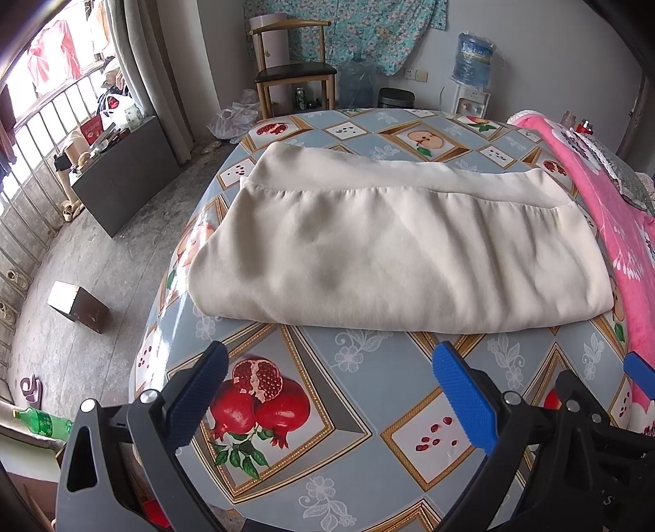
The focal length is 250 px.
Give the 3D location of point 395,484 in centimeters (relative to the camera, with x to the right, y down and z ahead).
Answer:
(5.1, 15.8, 13.6)

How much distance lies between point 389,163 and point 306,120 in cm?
25.5

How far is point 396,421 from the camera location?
0.542 ft

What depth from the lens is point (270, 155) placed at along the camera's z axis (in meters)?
0.30

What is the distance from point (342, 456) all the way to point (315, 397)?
52 millimetres

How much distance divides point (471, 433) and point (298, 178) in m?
0.29

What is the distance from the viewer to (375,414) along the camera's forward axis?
0.557 feet

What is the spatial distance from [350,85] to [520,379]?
5.811ft

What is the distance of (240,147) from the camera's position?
1.328ft

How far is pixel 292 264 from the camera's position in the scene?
212mm

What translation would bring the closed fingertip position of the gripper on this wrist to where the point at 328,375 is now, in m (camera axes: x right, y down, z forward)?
(0.001, 0.044, 0.059)

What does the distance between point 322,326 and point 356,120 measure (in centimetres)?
41.3

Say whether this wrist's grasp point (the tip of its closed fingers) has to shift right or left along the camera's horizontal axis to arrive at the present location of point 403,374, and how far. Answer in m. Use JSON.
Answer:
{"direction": "right", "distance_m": 0.061}

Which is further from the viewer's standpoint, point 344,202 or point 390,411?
point 344,202

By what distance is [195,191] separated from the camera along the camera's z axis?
3.521 ft

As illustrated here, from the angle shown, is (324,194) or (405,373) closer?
(405,373)

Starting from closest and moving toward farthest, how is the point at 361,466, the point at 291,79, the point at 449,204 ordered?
the point at 361,466 < the point at 449,204 < the point at 291,79

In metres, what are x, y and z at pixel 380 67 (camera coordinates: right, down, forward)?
(0.360, -1.429, 1.260)

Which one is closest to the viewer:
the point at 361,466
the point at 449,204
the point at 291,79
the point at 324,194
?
the point at 361,466

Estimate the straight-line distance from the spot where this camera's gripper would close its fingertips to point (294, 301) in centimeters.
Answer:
6.7

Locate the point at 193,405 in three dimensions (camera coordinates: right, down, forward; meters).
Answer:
(-0.046, 0.045, 0.069)

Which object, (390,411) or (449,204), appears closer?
(390,411)

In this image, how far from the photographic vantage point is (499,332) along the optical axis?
18.3 centimetres

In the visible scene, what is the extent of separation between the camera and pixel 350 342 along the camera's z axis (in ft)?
0.67

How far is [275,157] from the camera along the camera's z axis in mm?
300

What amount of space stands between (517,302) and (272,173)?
0.31 metres

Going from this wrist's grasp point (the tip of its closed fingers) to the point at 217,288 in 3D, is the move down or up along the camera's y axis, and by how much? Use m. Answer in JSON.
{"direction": "up", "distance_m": 0.024}
